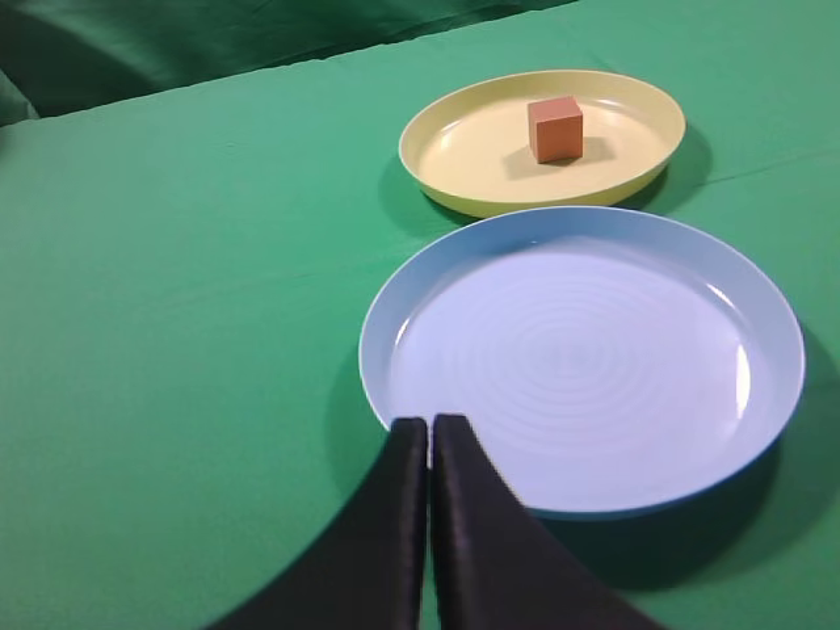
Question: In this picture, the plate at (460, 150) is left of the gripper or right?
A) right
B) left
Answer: A

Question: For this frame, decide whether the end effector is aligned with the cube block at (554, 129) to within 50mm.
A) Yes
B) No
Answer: B

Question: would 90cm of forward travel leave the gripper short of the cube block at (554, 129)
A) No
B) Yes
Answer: A

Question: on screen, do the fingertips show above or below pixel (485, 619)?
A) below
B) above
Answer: B

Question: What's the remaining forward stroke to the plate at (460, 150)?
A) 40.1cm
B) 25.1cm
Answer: A

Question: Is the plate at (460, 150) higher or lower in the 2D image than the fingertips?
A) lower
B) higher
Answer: B

